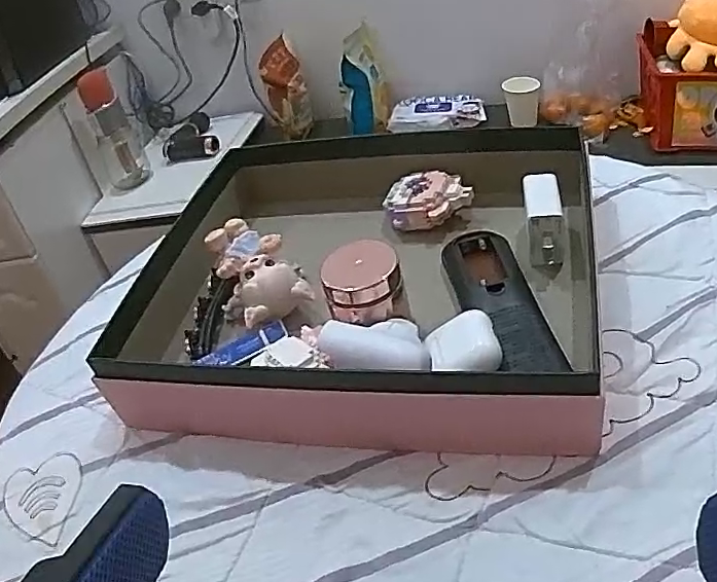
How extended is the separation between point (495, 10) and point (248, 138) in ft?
1.921

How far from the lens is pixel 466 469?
30.4 cm

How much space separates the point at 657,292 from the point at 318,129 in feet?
3.595

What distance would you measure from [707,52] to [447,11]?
1.682 ft

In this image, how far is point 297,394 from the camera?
1.021 feet

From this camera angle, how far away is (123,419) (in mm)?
373

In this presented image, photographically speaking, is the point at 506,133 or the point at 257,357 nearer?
the point at 257,357

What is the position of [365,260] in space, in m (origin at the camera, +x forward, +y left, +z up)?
(0.357, -0.004, 0.017)

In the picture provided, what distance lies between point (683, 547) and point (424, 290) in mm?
227

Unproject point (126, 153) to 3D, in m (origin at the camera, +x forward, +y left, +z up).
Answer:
(1.246, 0.489, 0.286)

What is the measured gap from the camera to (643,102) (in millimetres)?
1116

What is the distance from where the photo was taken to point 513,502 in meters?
0.282

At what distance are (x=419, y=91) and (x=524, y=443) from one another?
1128 millimetres

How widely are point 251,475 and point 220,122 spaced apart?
1220mm

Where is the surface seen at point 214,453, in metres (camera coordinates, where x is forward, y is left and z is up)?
(0.345, 0.083, -0.091)

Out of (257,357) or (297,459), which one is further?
(257,357)

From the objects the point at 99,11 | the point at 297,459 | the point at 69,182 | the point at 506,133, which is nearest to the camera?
the point at 297,459

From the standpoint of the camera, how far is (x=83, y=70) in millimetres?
1242

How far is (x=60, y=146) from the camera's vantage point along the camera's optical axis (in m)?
1.173

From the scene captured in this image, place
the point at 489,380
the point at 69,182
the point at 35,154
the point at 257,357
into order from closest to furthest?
1. the point at 489,380
2. the point at 257,357
3. the point at 35,154
4. the point at 69,182

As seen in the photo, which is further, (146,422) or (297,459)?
(146,422)

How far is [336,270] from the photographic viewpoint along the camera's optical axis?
356 mm

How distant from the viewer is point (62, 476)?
0.353 metres
